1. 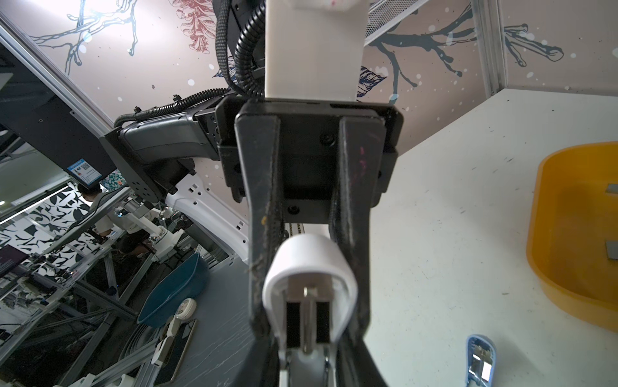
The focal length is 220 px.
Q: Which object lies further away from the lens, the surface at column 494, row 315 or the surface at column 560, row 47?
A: The surface at column 560, row 47.
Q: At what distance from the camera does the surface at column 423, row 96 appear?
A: 67.9 cm.
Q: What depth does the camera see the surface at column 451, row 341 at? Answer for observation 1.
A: 29.9 cm.
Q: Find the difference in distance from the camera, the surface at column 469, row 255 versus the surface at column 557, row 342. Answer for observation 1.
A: 11.5 cm.
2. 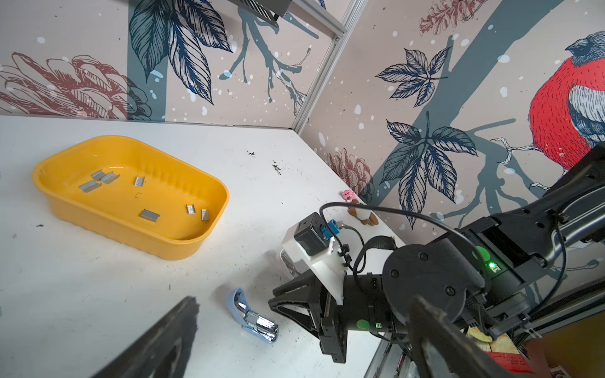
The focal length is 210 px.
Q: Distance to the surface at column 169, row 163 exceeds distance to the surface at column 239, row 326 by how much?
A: 9.4 cm.
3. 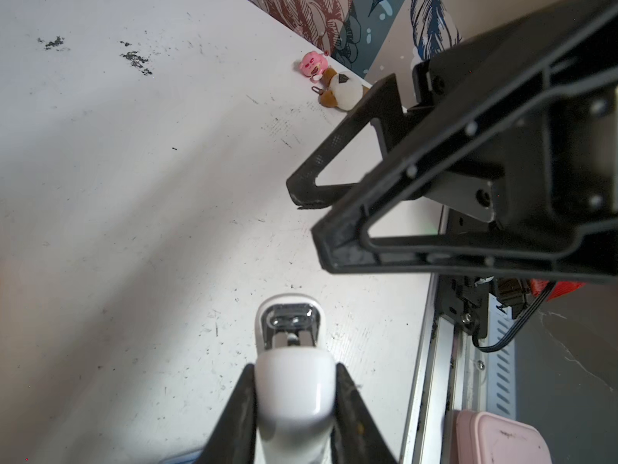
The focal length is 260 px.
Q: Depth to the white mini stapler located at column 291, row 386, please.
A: 7.2 cm.
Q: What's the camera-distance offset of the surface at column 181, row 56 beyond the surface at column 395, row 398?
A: 9.2 cm.
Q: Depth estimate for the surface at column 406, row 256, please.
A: 8.1 cm.
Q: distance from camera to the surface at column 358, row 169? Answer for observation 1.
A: 8.7 cm.
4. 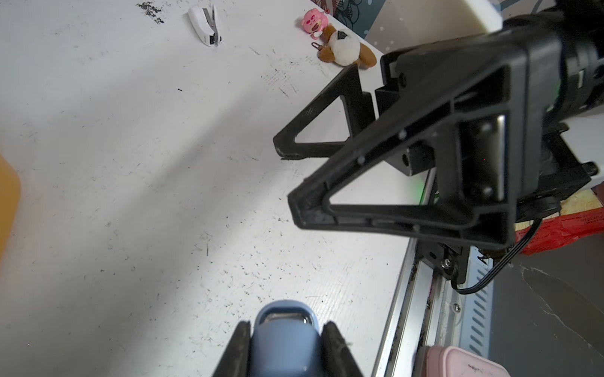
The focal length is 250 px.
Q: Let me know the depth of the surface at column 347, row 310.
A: 28.3 cm.
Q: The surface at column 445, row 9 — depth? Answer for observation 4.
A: 11.7 cm.
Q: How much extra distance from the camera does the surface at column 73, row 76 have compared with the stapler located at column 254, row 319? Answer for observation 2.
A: 11.7 cm.
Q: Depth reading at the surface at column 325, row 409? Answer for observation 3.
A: 7.3 cm.
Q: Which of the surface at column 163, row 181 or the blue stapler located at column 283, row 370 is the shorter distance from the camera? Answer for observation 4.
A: The blue stapler located at column 283, row 370.
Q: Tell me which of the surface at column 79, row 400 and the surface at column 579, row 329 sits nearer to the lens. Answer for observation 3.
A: The surface at column 79, row 400.
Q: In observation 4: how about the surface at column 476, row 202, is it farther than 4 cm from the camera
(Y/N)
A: Y.
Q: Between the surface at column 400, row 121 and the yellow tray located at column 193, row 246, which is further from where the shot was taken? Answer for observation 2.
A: The surface at column 400, row 121.
